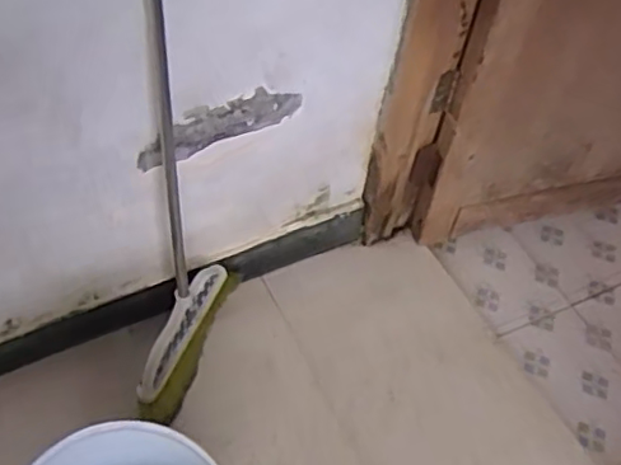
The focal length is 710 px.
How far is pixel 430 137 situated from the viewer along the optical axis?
51.01 inches

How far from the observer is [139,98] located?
93.7cm

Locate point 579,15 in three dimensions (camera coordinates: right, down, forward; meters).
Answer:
(0.392, -0.325, 1.105)

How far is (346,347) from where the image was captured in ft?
4.577

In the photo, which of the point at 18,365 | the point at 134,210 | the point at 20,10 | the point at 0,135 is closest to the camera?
the point at 20,10

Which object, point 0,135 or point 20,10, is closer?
point 20,10

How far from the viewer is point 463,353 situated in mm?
1402

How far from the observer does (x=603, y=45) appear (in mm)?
1180

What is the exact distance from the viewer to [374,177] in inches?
53.86

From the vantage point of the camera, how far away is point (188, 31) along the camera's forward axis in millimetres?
902

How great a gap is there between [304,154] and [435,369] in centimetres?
46.5

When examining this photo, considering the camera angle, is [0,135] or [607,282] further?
[607,282]

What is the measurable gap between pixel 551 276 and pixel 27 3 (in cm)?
118.8

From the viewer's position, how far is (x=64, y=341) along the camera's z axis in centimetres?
128.8

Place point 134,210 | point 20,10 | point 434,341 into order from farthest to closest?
1. point 434,341
2. point 134,210
3. point 20,10

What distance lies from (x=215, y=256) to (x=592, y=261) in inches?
30.94

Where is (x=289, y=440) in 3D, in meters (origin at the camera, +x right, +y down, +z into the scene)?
(-0.043, 0.351, 1.277)

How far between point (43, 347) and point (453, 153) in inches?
31.97

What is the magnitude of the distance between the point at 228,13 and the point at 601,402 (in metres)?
0.997

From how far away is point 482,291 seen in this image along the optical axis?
152.0cm

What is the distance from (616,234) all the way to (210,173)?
923mm

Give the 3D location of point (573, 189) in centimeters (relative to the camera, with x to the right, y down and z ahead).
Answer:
(51.0, -9.2, 151.8)

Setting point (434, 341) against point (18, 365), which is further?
point (434, 341)
